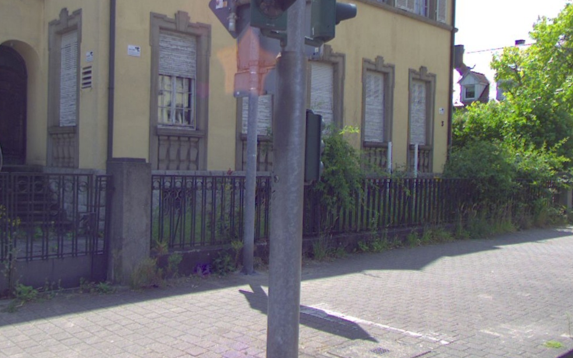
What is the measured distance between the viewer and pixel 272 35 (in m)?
3.77

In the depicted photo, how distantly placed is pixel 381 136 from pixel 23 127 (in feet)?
33.2

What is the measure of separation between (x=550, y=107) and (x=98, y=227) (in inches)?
714

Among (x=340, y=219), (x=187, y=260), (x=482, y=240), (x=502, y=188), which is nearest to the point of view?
(x=187, y=260)

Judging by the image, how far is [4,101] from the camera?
12.7m

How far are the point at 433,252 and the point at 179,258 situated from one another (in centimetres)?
505

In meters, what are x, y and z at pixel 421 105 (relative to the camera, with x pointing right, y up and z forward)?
(4.24, 2.29, 19.39)

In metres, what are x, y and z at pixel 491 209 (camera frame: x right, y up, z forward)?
(4.63, -0.68, 14.13)

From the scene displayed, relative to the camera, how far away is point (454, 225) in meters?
12.7

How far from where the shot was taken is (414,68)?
18.7 meters

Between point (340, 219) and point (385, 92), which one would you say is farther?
point (385, 92)

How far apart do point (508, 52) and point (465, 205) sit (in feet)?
88.6

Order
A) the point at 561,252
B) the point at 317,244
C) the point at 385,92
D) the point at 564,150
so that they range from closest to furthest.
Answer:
1. the point at 317,244
2. the point at 561,252
3. the point at 385,92
4. the point at 564,150

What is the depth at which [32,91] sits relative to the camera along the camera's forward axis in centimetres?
1278

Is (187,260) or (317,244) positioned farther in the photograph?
(317,244)

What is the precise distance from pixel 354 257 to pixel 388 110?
914cm

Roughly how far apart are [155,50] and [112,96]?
1.48 meters

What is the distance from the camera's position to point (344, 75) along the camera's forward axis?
16107mm

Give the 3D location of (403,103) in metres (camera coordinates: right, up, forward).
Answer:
(3.46, 2.23, 18.28)

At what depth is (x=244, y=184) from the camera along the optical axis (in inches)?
527

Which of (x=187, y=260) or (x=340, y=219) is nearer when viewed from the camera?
(x=187, y=260)

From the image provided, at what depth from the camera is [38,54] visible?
12398mm

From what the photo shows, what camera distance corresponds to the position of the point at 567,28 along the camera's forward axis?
35.3 metres
